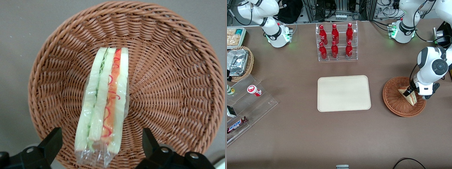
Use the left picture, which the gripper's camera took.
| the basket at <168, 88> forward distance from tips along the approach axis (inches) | 3 |
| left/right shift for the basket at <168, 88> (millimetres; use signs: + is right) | +109 |
